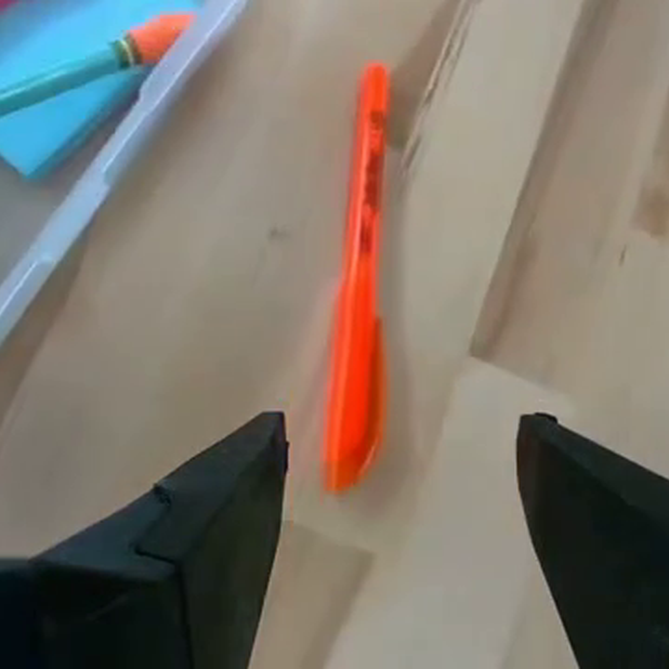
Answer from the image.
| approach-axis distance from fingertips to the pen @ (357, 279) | 85 mm |
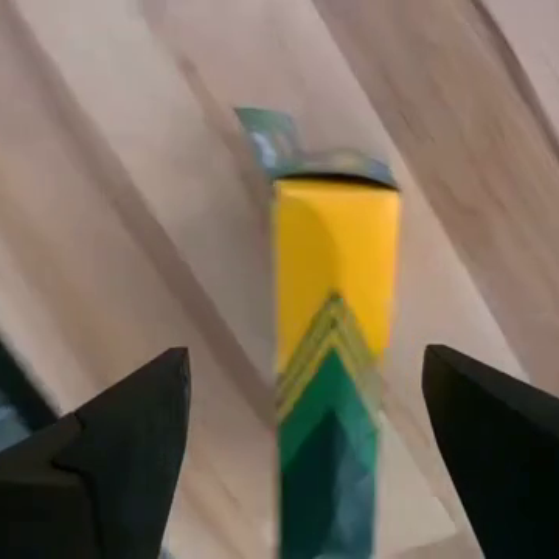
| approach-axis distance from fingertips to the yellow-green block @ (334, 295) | 6 mm |
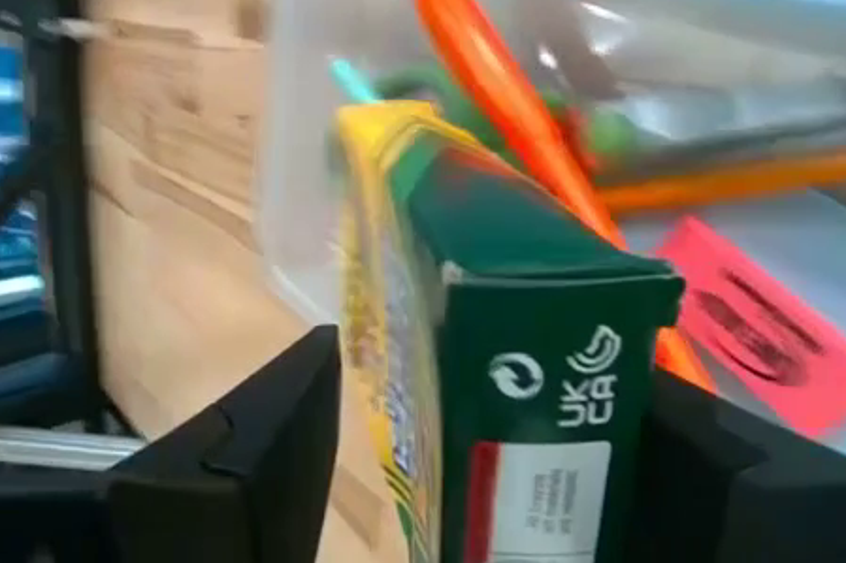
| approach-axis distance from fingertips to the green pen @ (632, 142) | 47 mm |
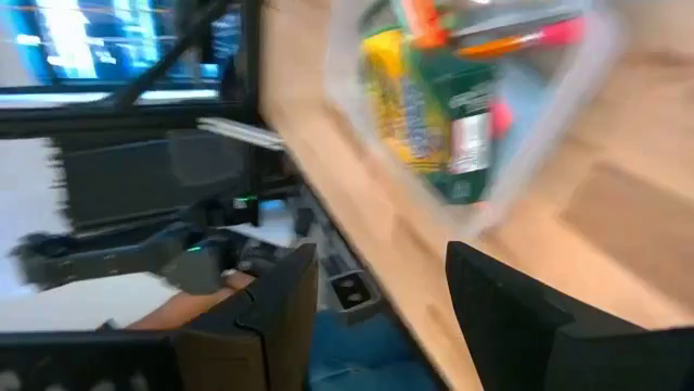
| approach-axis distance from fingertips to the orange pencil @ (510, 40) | 117 mm |
